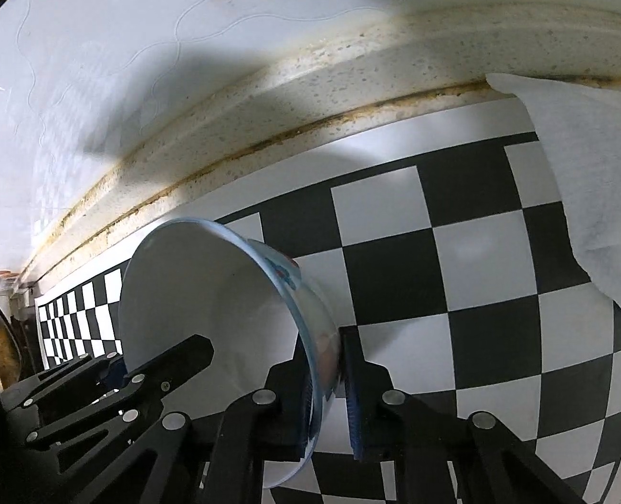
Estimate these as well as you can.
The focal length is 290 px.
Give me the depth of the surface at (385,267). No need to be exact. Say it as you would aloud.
thirteen centimetres

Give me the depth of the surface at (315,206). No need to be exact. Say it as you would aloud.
fifteen centimetres

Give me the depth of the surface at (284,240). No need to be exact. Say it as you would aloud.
fifteen centimetres

